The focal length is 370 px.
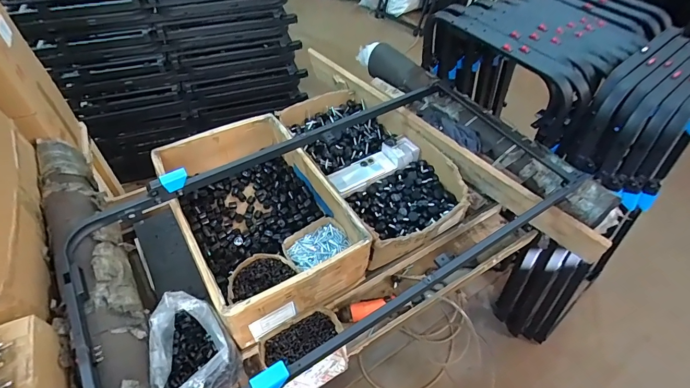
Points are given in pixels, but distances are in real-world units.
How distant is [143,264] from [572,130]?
1235 mm

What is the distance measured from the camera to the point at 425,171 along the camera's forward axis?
1.108m

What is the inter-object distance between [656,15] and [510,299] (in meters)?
1.141

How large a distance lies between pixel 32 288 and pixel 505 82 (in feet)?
6.002

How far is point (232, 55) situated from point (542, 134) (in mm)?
1268

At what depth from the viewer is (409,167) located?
3.701 ft

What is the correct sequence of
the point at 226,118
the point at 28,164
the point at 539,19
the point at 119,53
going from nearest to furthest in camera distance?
1. the point at 28,164
2. the point at 539,19
3. the point at 119,53
4. the point at 226,118

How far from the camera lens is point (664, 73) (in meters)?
1.044

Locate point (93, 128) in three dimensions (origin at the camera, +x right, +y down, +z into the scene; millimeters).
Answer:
(-1161, -304, 1709)

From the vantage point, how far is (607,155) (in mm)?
973

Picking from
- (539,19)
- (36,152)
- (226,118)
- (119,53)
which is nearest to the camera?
(36,152)

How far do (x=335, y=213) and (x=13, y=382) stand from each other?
64.7cm

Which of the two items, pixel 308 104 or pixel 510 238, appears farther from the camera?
pixel 308 104

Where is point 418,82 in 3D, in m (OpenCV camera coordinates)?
(0.244, -0.372, 1.232)

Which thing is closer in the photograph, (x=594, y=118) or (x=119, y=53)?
(x=594, y=118)

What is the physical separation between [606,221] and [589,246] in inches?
3.76

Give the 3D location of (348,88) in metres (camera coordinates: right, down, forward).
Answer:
(0.012, -0.366, 1.288)

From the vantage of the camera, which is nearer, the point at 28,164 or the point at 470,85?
the point at 28,164

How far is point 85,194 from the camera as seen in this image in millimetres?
850

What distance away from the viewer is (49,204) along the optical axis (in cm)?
82.4

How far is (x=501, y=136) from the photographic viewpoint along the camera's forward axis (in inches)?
41.22

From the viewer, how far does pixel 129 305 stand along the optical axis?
0.696m

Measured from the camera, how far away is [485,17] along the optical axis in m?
1.134
